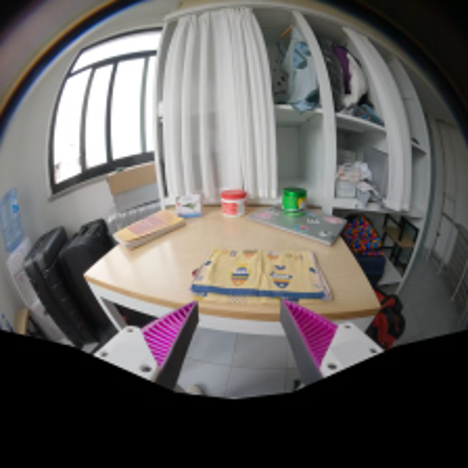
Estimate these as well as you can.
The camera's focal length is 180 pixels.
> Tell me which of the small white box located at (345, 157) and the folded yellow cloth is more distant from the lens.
the small white box
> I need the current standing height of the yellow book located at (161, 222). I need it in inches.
1in
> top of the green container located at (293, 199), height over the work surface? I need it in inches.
4in
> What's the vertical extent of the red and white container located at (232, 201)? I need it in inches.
3in
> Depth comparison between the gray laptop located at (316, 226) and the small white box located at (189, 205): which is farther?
the small white box
